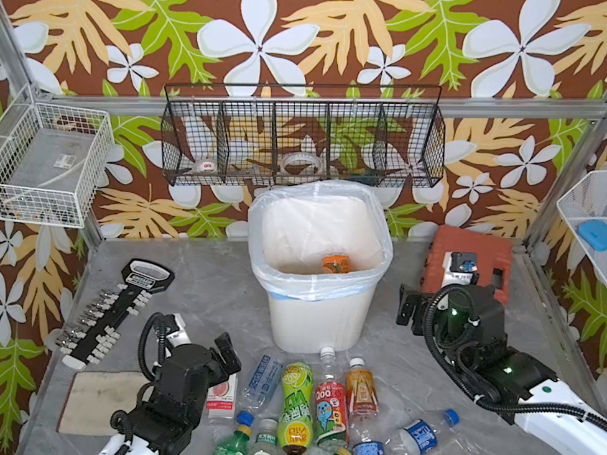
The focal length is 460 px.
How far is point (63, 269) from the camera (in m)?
1.11
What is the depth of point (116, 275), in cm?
114.8
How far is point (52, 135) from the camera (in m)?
0.94
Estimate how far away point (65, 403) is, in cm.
92.8
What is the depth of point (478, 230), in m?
1.23
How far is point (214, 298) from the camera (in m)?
1.12
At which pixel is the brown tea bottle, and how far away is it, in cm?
(362, 395), 88.7 cm
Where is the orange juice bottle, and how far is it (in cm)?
(336, 263), 99.9 cm
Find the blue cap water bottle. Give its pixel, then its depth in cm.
(419, 437), 83.8 cm
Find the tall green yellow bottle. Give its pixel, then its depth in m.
(295, 410), 0.861 m
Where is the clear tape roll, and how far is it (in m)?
(297, 161), 1.000 m
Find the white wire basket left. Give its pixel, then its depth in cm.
(44, 164), 86.7 cm
